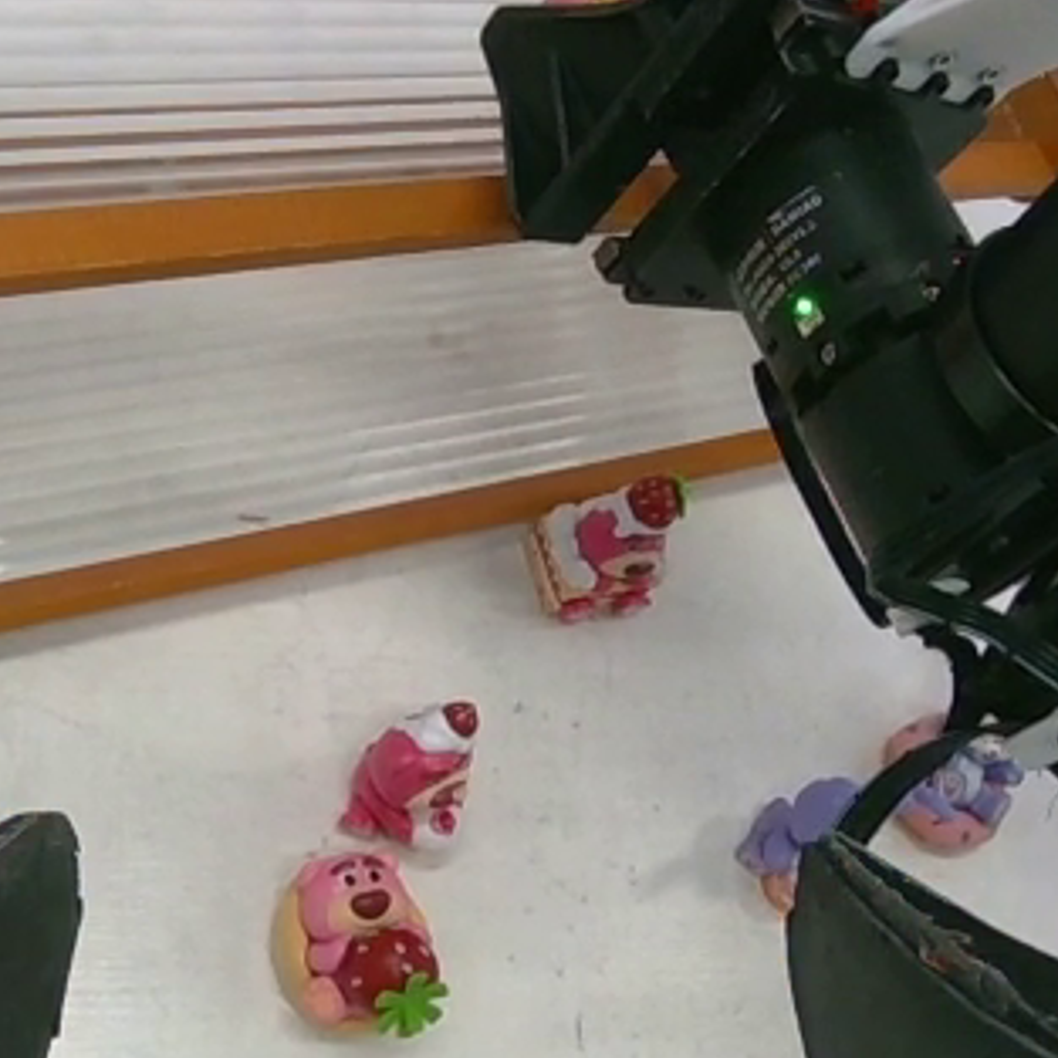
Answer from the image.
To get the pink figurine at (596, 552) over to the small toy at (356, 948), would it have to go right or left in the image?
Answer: Left.
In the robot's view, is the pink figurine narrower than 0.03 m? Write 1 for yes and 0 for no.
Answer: 0
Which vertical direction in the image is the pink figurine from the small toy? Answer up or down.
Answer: Up.
